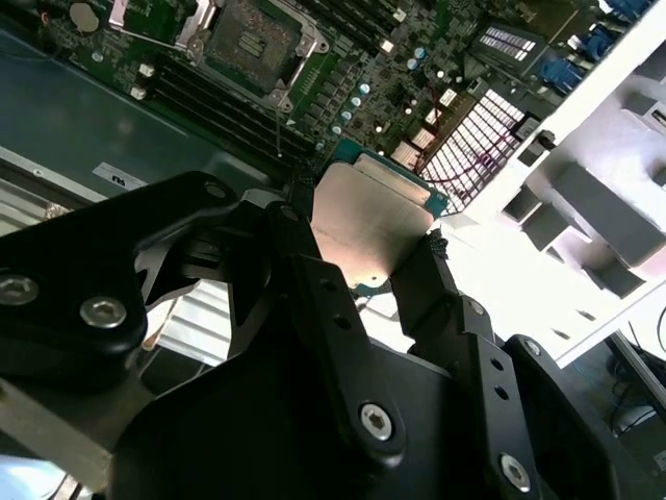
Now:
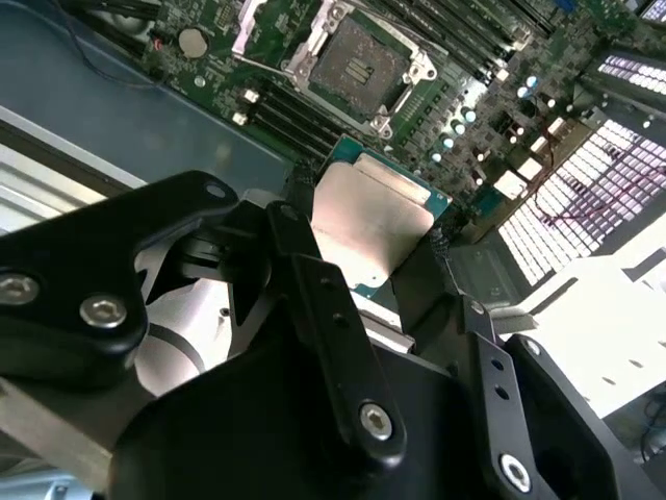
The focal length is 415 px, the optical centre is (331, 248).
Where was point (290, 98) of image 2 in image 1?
[189, 73]
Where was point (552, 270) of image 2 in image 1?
hidden
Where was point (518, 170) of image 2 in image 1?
[413, 140]
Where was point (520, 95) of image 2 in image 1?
[410, 67]
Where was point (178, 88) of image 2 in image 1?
[77, 63]
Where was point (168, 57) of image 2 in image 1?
[63, 32]
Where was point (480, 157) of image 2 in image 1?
[378, 130]
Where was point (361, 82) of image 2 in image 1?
[256, 56]
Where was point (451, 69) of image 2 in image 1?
[342, 42]
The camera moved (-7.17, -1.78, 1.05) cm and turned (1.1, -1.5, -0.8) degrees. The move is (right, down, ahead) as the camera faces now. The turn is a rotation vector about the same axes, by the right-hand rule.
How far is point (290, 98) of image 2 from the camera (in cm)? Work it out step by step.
In image 1: (189, 73)
Lens distortion: small
Without the rotation = (189, 73) rotated by (-1.1, 1.5, 0.8) degrees = (204, 82)
Disparity in x = 204 − 290 = -86 px
Pixels from centre = 204 − 331 = -127 px
Depth = (focal length × move right − pixels from centre × move ahead) ÷ disparity = (415 × (-7.17) − (-127) × 1.05) ÷ (-86) = (-2975.55 − (-133.35)) ÷ (-86) = -2842.2 ÷ (-86) = 33.0 cm
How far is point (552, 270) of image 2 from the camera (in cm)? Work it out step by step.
In image 1: hidden, so can't triangulate
Depth ≈ 25.9 cm
